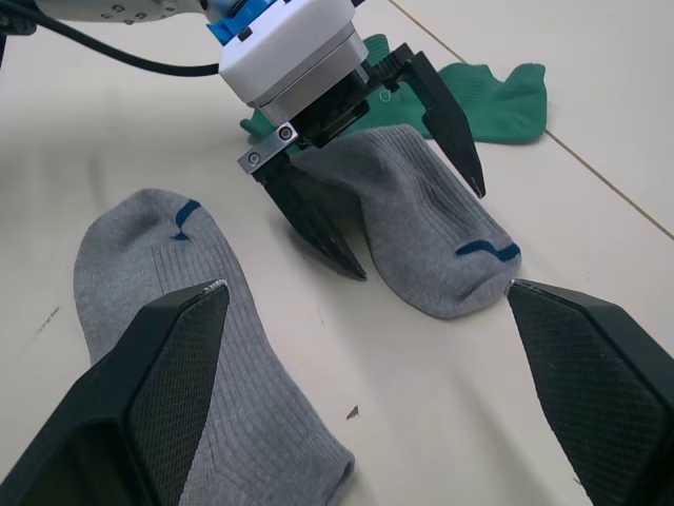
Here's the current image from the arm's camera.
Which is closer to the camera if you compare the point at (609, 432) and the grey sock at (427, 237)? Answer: the point at (609, 432)
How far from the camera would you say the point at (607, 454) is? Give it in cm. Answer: 6.6 cm
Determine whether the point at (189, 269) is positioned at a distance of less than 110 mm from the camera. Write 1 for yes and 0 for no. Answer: 0
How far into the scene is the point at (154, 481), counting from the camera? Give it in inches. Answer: 2.4 in
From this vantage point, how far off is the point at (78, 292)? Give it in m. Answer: 0.203 m
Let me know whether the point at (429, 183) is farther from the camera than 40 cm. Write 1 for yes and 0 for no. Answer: 0
